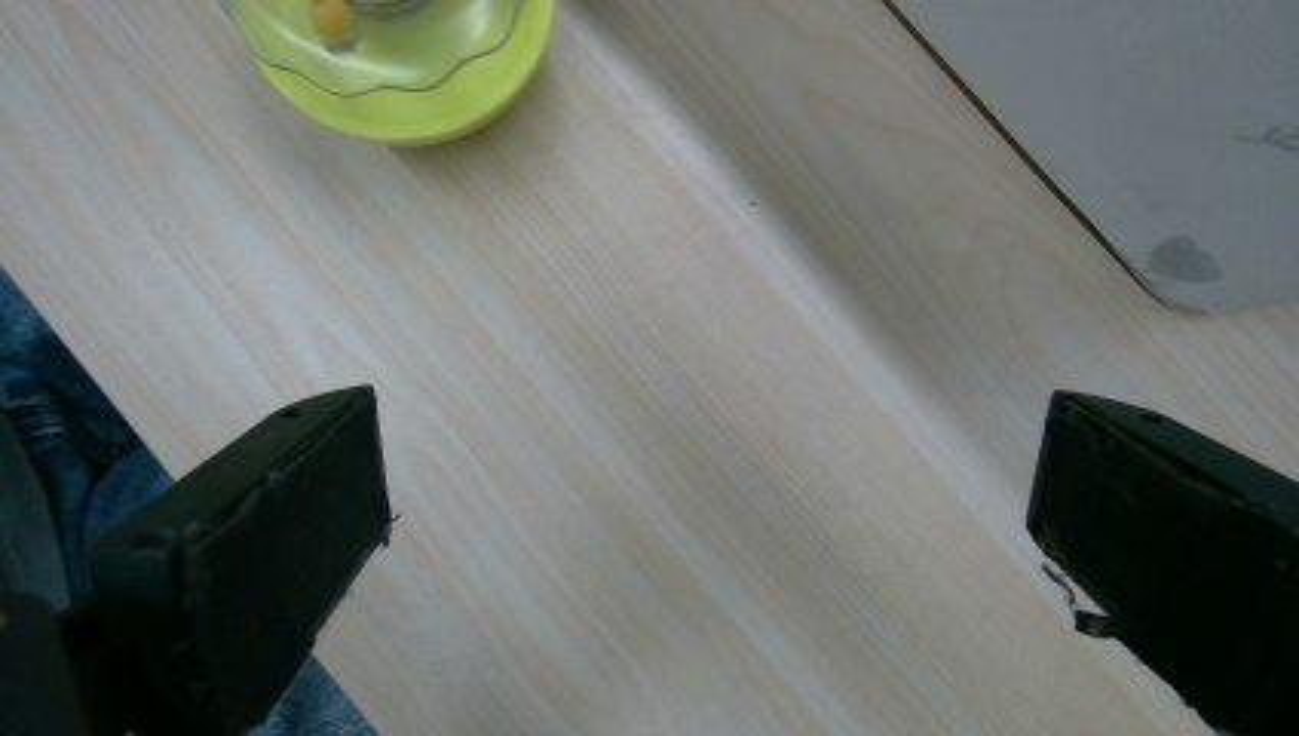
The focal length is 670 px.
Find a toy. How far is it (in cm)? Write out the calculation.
Pixel: (396, 62)
Edges: (265, 72), (534, 72)
Size in the image = 534 − 265 = 269 px
Actual size ≈ 6.9 cm
Distance = focal length × actual size ÷ size in the image = 670 × 6.9 ÷ 269 = 17.2 cm
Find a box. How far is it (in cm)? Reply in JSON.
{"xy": [1132, 139], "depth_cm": 18.2}
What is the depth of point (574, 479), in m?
0.212
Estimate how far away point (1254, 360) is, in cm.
22.0
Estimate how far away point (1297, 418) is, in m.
0.219
